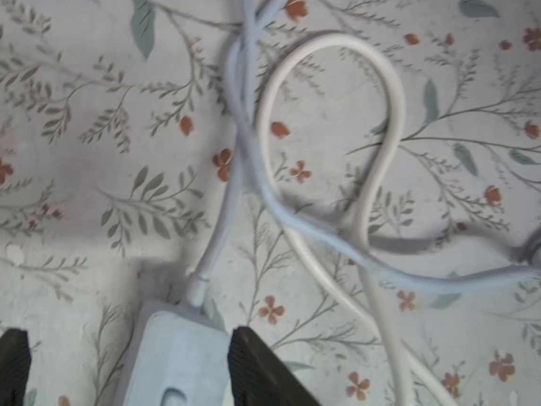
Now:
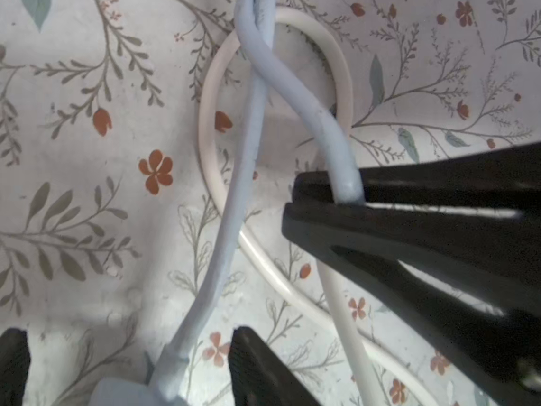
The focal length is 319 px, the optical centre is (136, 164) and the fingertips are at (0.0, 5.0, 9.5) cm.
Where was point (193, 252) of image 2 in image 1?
[253, 229]
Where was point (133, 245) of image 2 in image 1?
[205, 218]
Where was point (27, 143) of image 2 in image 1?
[134, 138]
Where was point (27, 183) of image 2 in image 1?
[133, 165]
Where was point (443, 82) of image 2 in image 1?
[507, 103]
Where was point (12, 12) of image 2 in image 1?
[128, 49]
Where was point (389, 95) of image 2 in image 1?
[444, 113]
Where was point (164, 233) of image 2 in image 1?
[229, 211]
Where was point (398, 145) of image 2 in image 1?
[454, 159]
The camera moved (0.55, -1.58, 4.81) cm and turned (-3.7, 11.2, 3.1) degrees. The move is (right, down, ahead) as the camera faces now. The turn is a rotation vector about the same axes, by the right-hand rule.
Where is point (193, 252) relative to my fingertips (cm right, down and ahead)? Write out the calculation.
Same point in image 1: (253, 229)
Lens distortion: small
Without the rotation = (253, 229) rotated by (3.7, -11.2, -3.1) degrees = (188, 201)
Shift in y = 201 - 252 = -51 px
Pixels from centre = 201 - 164 = 37 px
Depth = (focal length · move down - pixels from centre · move ahead) / shift = (319 · (-1.58) - 37 · 4.81) / (-51) = (-504.02 - 177.97) / (-51) = -681.99 / (-51) = 13.4 cm
Right of the camera ≈ 2.4 cm
Down from the camera ≈ 3.5 cm
From the fingertips = (right, down, depth) - fingertips = (2.4, 3.5, 13.4) - (0.0, 5.0, 9.5) = (2.4, -1.5, 3.9) cm
Between the fingers? no
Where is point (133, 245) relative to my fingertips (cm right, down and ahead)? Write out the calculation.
Same point in image 1: (205, 218)
Lens distortion: small
Without the rotation = (205, 218) rotated by (3.7, -11.2, -3.1) degrees = (143, 194)
Shift in y = 194 - 245 = -51 px
Pixels from centre = 194 - 164 = 30 px
Depth = (focal length · move down - pixels from centre · move ahead) / shift = (319 · (-1.58) - 30 · 4.81) / (-51) = (-504.02 - 144.3) / (-51) = -648.32 / (-51) = 12.7 cm
Right of the camera ≈ -0.1 cm
Down from the camera ≈ 3.0 cm
From the fingertips = (right, down, depth) - fingertips = (-0.1, 3.0, 12.7) - (0.0, 5.0, 9.5) = (-0.1, -2.0, 3.2) cm
Between the fingers? no
